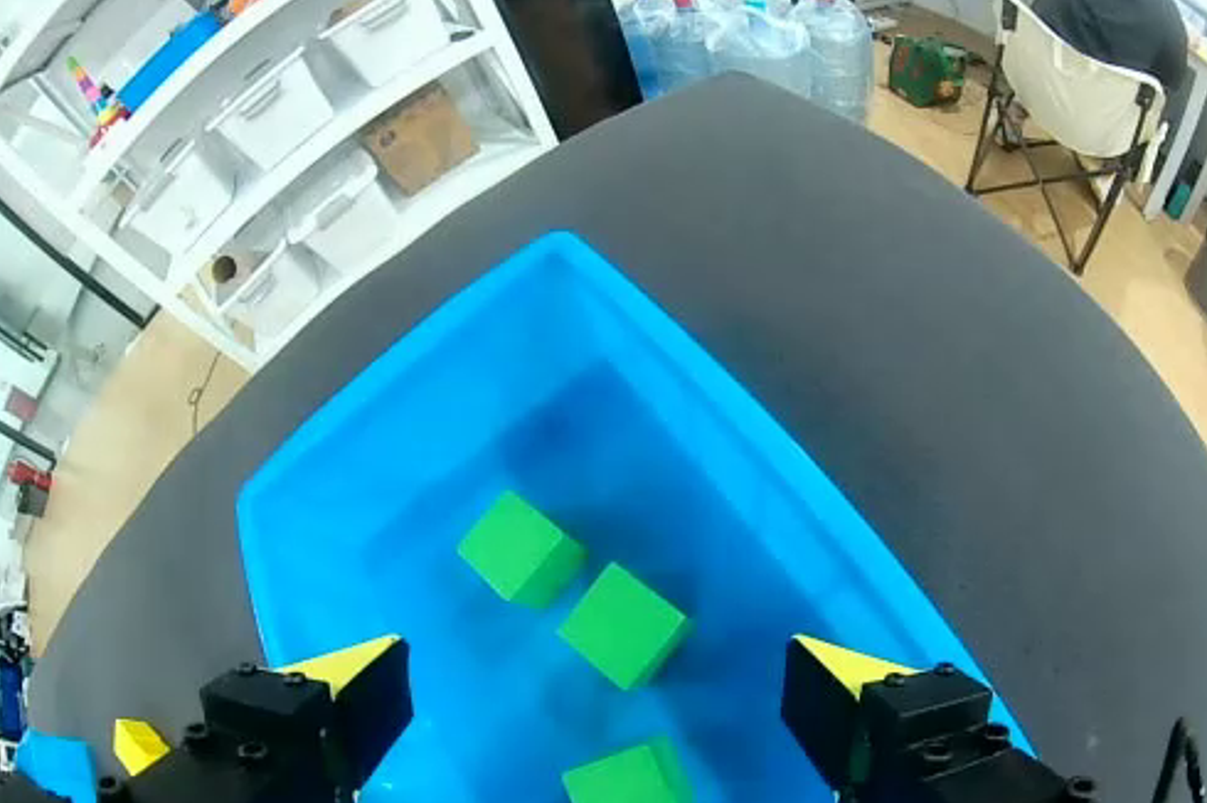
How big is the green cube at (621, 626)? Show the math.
Real size ≈ 3.1 cm
Opposite edges: (585, 597), (663, 661)
Apparent size = √((663 - 585)² + (661 - 597)²) = 101 px
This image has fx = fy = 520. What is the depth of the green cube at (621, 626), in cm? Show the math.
Distance = focal length × real size / apparent size = 520 × 3.1 / 101 = 16.0 cm
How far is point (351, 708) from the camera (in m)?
0.078
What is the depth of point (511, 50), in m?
0.985
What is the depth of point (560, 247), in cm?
17.0
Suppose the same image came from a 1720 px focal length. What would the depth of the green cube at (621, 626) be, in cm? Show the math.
Distance = focal length × real size / apparent size = 1720 × 3.1 / 101 = 52.8 cm
